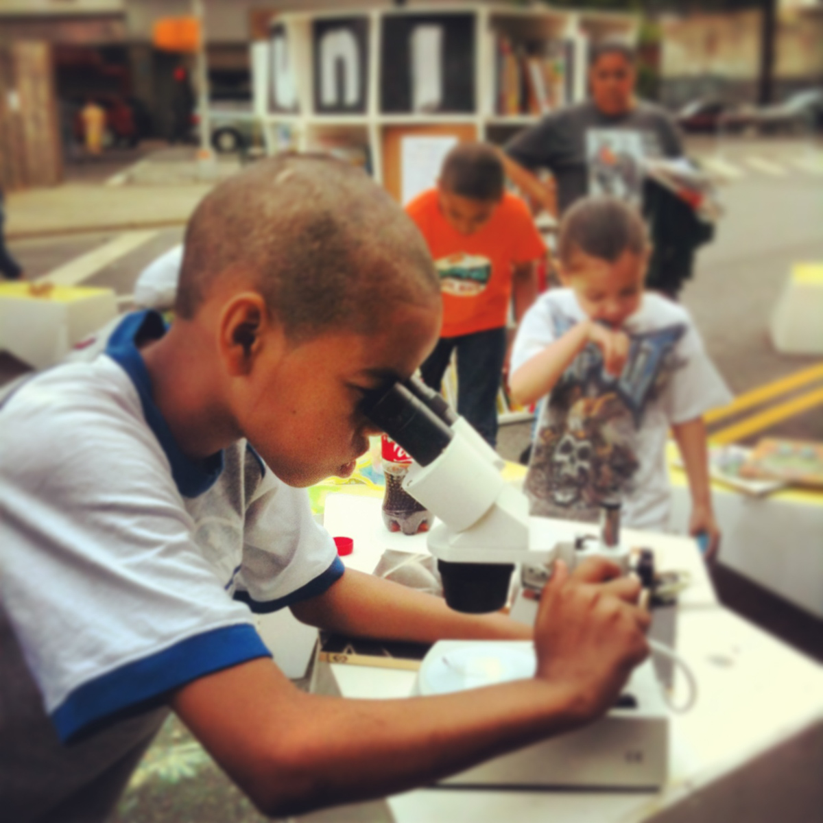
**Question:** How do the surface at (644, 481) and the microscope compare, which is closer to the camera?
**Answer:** the microscope

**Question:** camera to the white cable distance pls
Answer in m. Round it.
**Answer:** about 1.2 m

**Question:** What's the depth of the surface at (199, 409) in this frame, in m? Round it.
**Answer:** about 1.3 m

